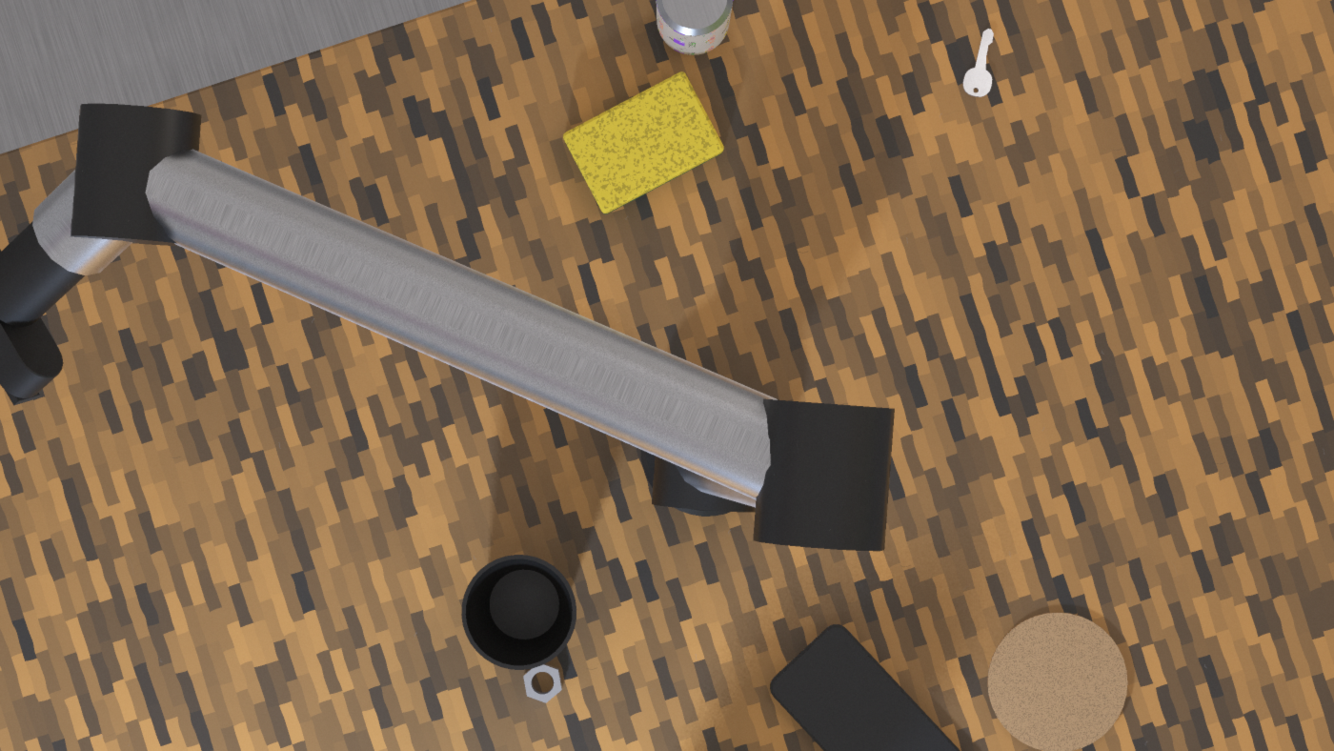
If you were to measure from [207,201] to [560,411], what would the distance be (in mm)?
250

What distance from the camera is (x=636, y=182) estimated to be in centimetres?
227.6

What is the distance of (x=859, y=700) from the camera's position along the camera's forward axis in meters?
2.291

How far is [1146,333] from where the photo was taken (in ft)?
7.549

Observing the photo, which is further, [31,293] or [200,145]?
[200,145]

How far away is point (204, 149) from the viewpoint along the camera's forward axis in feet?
7.552

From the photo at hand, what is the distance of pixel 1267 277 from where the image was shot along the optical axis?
2.301 meters

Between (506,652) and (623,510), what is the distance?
0.139 meters

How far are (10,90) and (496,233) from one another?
1027mm

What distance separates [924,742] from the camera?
7.517 feet

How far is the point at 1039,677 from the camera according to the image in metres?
2.296

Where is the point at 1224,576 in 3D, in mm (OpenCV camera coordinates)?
(407, 146, 2300)

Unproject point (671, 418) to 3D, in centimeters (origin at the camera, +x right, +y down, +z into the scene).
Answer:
(0.2, 2.4, 175.8)

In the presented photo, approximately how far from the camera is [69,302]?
7.550ft

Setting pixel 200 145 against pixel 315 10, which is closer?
pixel 200 145

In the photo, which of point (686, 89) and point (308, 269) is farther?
point (686, 89)

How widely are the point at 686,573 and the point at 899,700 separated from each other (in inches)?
7.09
